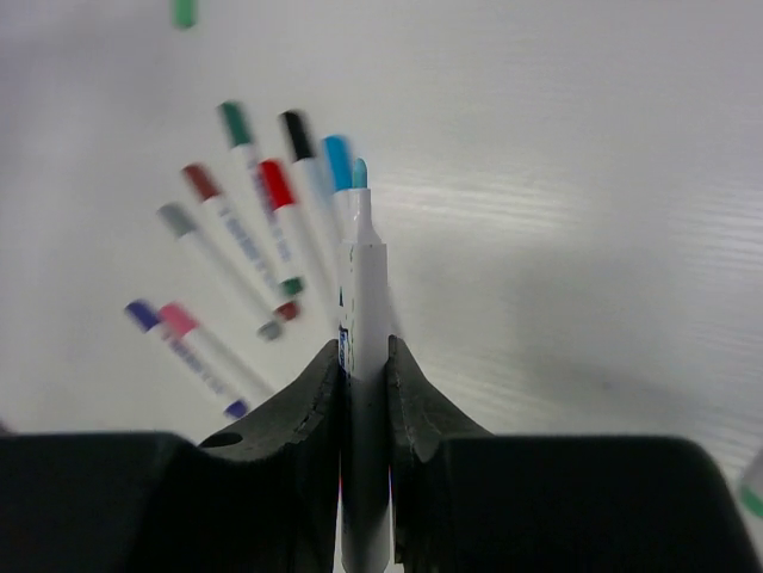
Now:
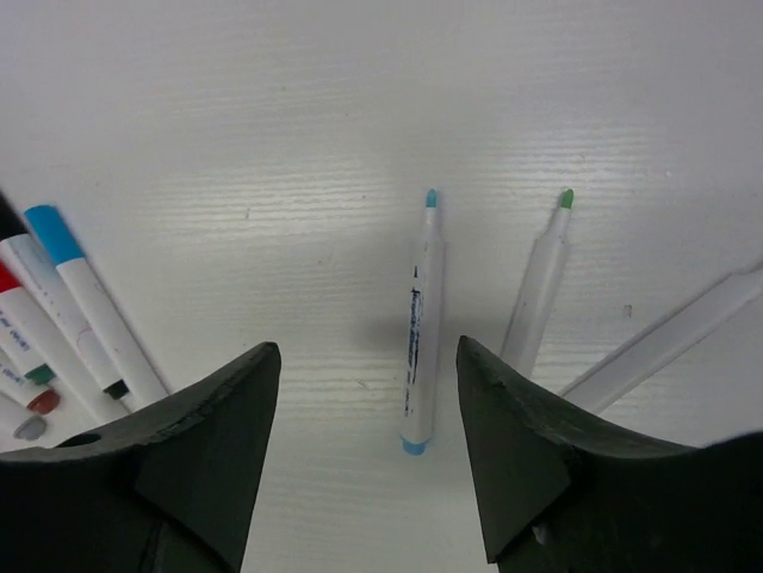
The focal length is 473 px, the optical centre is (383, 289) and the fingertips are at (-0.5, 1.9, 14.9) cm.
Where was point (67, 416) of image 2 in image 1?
[305, 327]
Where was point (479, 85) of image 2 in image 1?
out of view
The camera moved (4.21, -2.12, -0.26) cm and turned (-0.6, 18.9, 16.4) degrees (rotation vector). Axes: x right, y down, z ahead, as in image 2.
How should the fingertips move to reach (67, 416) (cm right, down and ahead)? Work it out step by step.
Match in image 1: (305, 327)
Lens distortion: small
Without the rotation = (305, 327) rotated by (0.6, -18.9, -16.4) degrees = (147, 373)
Parallax in x = 147 - 67 = 80 px
Pixels from centre = 147 - 383 = -236 px
Depth = (focal length * move right - pixels from centre * move ahead) / parallax = (473 * 4.21 - (-236) * (-0.26)) / 80 = (1991.33 - 61.36) / 80 = 1929.97 / 80 = 24.1 cm
Right of the camera ≈ -16.4 cm
Down from the camera ≈ 6.5 cm
From the fingertips = (right, down, depth) - fingertips = (-16.4, 6.5, 24.1) - (-0.5, 1.9, 14.9) = (-15.9, 4.6, 9.2) cm
Between the fingers? no
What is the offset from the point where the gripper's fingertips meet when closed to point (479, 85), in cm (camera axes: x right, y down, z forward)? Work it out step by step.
Match in image 1: out of view, so can't triangulate
Depth by eye ≈ 19.0 cm
Right of the camera = (x - centre x) * depth / focal length = (479 - 383) * 19.0 / 473 = 3.9 cm
Down from the camera = (y - centre y) * depth / focal length = (85 - 289) * 19.0 / 473 = -8.2 cm
From the fingertips = (right, down, depth) - fingertips = (3.9, -8.2, 19.0) - (-0.5, 1.9, 14.9) = (4.4, -10.1, 4.1) cm
Between the fingers? no
